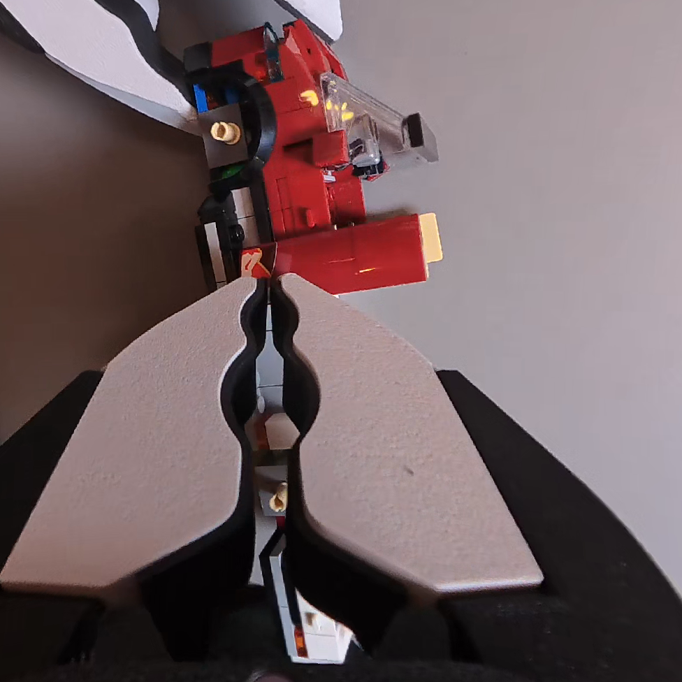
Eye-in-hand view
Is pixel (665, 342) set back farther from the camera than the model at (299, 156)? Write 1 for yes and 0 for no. 1
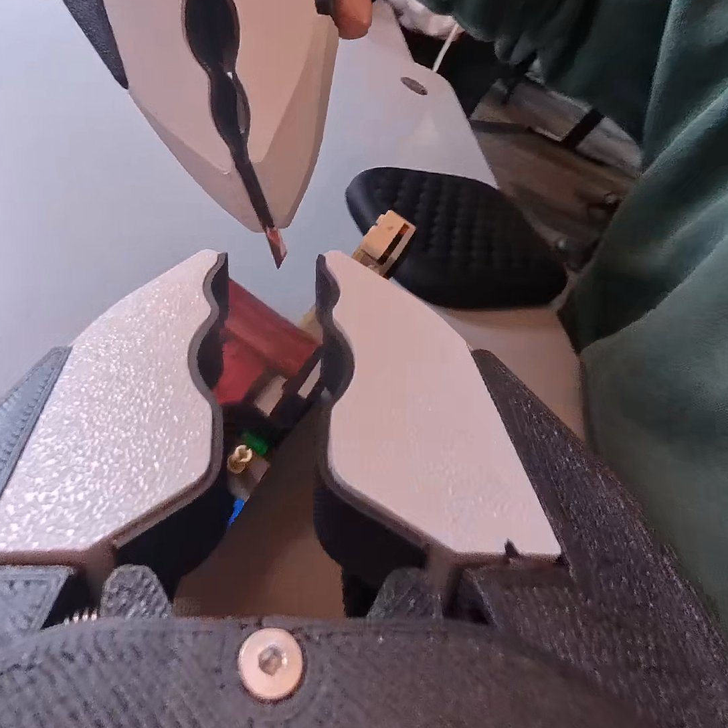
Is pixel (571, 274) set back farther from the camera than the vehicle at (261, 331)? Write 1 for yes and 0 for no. 1
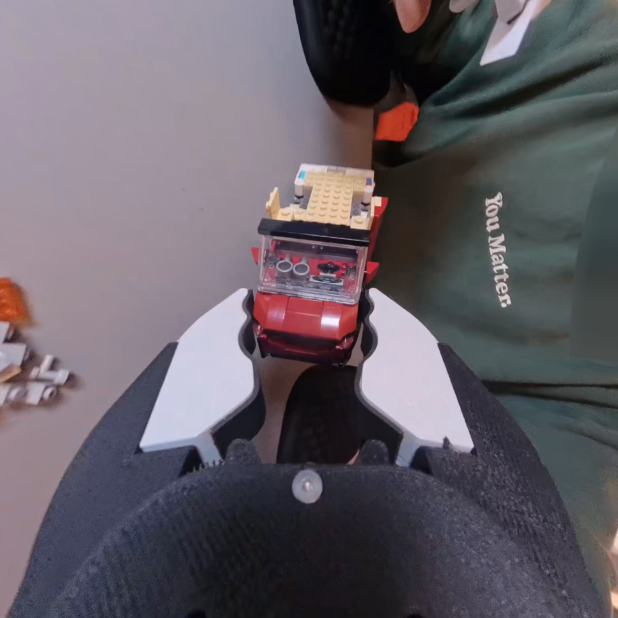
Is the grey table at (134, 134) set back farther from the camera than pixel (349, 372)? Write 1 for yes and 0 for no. 0
